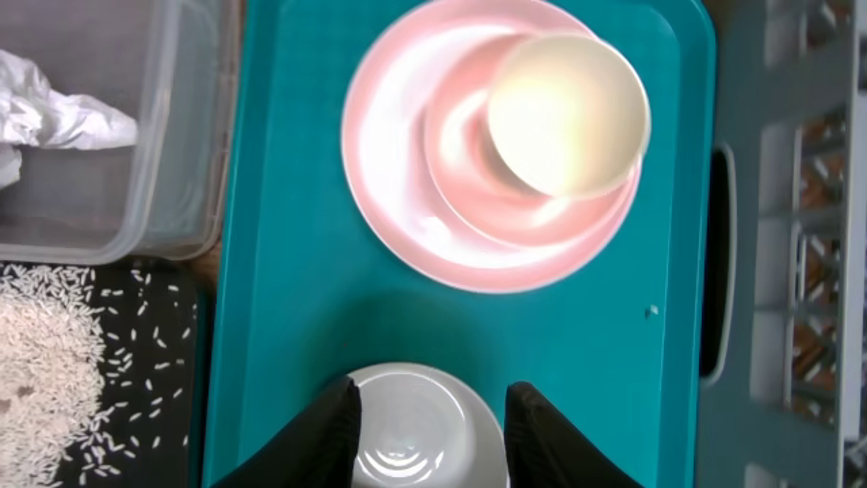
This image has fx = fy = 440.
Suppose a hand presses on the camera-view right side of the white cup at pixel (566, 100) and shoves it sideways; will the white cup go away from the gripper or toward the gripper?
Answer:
Toward the gripper
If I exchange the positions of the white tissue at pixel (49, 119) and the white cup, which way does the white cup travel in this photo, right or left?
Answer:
Left
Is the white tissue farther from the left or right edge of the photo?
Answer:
Right
